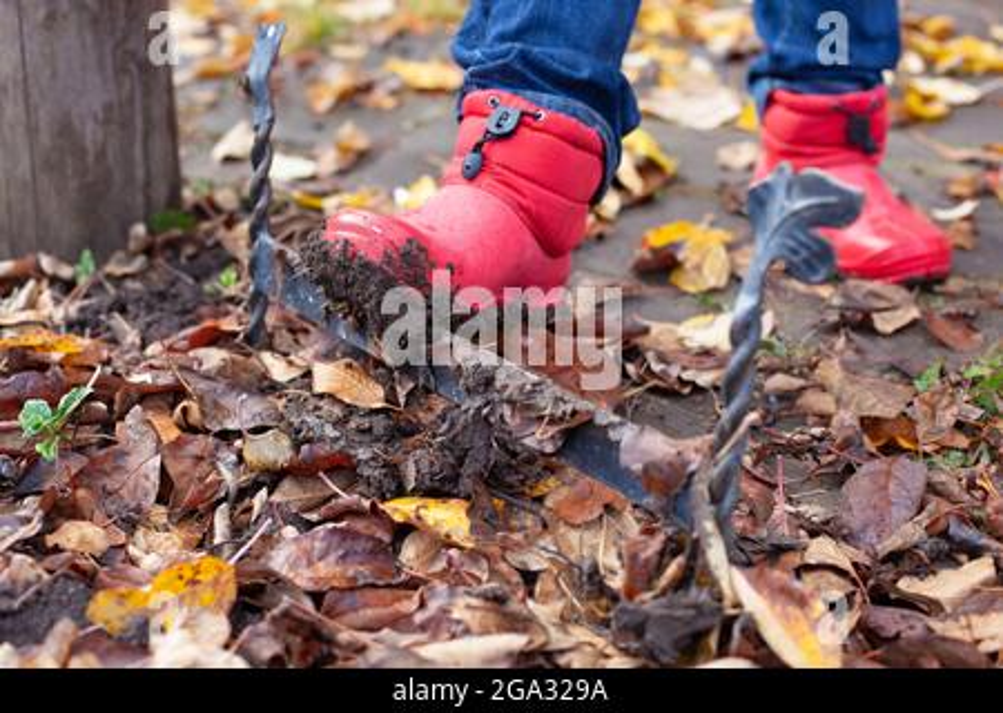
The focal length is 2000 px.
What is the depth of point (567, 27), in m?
1.74
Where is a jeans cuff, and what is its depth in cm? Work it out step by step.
Location: (565, 110)
Edge pixels: (466, 81), (618, 154)
Apparent span = sqrt((618 - 466)^2 + (154 - 81)^2) = 169 px
Physical span ≈ 14.7 cm
Distance = focal length * physical span / apparent span = 2000 * 14.7 / 169 = 174.0 cm
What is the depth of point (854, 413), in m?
1.77
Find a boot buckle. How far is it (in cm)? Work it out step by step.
Location: (491, 132)
Edge pixels: (464, 177), (513, 108)
Apparent span = sqrt((513 - 464)^2 + (177 - 108)^2) = 85 px
Physical span ≈ 7.4 cm
Distance = focal length * physical span / apparent span = 2000 * 7.4 / 85 = 174.1 cm
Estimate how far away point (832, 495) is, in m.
1.67
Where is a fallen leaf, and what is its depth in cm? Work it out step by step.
Location: (168, 593)
Edge pixels: (88, 616), (235, 578)
Apparent span = sqrt((235 - 88)^2 + (616 - 578)^2) = 152 px
Physical span ≈ 10.9 cm
Distance = focal length * physical span / apparent span = 2000 * 10.9 / 152 = 143.4 cm
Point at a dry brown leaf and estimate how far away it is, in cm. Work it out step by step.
Location: (333, 558)
Edge pixels: (268, 558), (393, 560)
Apparent span = sqrt((393 - 268)^2 + (560 - 558)^2) = 125 px
Physical span ≈ 9.4 cm
Distance = focal length * physical span / apparent span = 2000 * 9.4 / 125 = 150.4 cm
